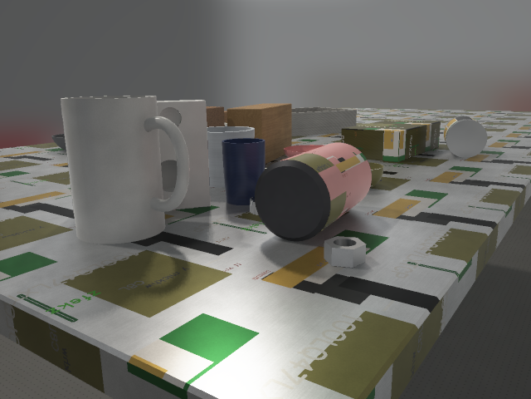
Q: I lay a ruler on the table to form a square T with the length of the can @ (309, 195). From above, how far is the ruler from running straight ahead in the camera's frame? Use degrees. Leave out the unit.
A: 62
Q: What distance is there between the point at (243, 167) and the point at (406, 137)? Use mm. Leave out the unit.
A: 367
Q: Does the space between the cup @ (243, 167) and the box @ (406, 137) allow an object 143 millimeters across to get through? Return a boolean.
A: True
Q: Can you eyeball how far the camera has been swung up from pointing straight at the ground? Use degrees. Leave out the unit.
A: 76
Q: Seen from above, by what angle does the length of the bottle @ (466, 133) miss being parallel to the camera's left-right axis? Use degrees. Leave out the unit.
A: 73
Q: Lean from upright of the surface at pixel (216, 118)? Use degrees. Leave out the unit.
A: 0
